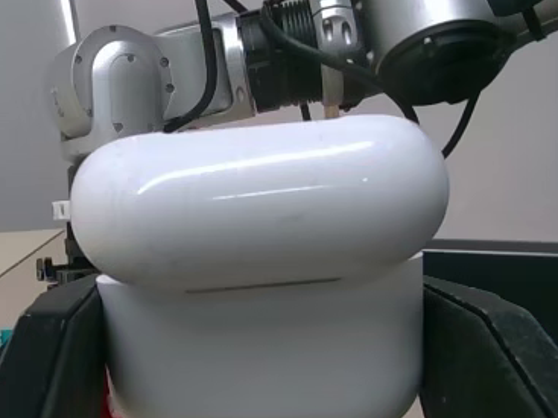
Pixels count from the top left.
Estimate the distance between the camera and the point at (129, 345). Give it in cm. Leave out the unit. 8.7
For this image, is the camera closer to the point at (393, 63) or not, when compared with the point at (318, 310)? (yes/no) No.
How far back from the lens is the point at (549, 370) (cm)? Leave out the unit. 6.9
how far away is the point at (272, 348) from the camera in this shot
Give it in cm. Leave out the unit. 8.8
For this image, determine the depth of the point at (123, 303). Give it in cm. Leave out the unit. 8.5
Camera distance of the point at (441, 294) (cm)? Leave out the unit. 8.9
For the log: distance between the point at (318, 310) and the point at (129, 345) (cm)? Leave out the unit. 2.9
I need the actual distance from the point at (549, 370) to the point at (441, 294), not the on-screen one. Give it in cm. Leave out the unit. 2.2
